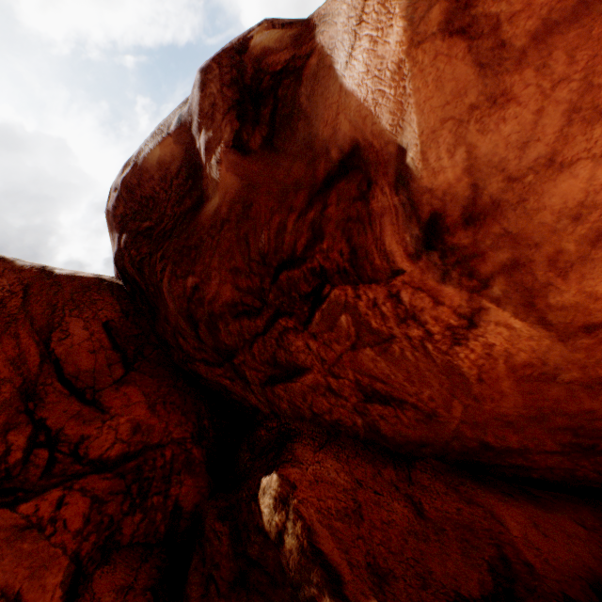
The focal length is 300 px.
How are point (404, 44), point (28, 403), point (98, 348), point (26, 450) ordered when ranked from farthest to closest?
point (98, 348)
point (28, 403)
point (26, 450)
point (404, 44)

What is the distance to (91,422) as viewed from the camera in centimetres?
825

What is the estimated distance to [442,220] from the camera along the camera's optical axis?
441 cm

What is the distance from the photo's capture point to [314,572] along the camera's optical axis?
5133 mm

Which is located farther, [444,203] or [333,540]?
[333,540]

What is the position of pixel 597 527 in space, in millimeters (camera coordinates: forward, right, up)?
(5824, 5742, -4377)

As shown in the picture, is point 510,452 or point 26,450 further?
point 26,450

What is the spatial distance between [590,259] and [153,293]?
11.3m

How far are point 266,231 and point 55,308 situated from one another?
25.7ft

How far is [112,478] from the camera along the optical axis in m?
7.79

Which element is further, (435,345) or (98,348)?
(98,348)

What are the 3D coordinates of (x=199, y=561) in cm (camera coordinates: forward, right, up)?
(666, -224, -576)

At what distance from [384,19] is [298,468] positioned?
26.6 ft

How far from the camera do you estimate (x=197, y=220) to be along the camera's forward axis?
29.0 feet

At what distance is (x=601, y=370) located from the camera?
429cm

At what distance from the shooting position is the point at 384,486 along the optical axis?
22.1 feet

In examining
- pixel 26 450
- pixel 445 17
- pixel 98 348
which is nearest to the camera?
pixel 445 17

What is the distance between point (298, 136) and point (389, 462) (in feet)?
25.9

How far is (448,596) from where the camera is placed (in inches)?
192

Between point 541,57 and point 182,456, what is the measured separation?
36.6 feet

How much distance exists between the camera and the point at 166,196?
10.2 m

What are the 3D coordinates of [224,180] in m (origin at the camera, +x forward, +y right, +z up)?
(7.52, -1.92, 3.02)

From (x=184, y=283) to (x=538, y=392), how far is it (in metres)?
8.59
